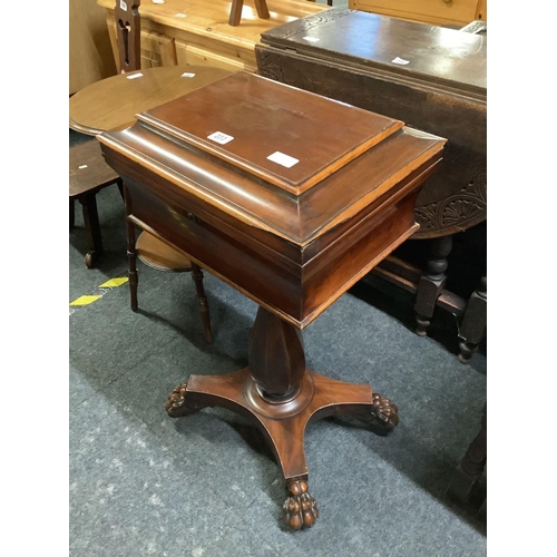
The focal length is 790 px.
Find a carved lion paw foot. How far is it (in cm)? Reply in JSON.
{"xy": [299, 506], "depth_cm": 149.2}
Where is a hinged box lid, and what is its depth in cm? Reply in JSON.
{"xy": [263, 133], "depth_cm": 121.2}
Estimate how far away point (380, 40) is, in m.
1.67
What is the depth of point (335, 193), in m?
1.11
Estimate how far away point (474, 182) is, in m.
1.55
